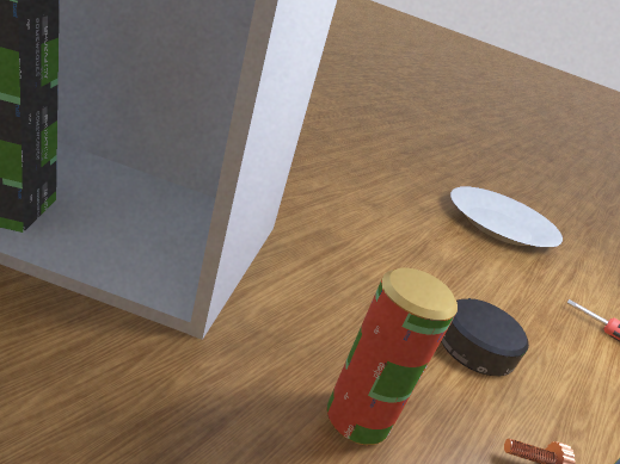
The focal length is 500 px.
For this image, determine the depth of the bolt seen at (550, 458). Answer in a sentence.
The bolt seen at (550, 458) appears at a camera distance of 387 millimeters.
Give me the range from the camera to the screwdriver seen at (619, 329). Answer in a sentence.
In camera coordinates, the screwdriver seen at (619, 329) has a depth of 603 millimeters.
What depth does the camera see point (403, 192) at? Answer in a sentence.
Point (403, 192) lies at roughly 839 millimeters from the camera.
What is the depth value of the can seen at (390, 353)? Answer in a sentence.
The can seen at (390, 353) sits 324 millimeters from the camera.
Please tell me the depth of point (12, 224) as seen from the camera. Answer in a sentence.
The distance from the camera to point (12, 224) is 449 millimeters.
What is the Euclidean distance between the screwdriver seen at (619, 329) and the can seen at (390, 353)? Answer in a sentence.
The distance from the screwdriver seen at (619, 329) to the can seen at (390, 353) is 430 millimeters.
